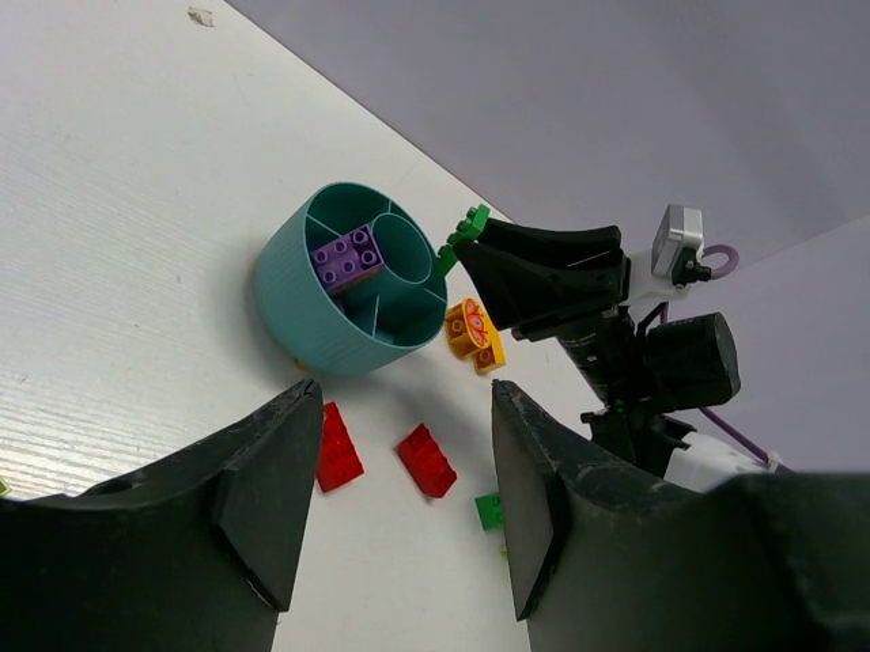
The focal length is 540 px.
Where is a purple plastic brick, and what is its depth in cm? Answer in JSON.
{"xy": [345, 261], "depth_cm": 37.5}
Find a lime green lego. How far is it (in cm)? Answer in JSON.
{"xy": [487, 503], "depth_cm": 52.9}
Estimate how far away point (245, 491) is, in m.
0.09
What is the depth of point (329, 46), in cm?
61.4
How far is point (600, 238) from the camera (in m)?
0.42
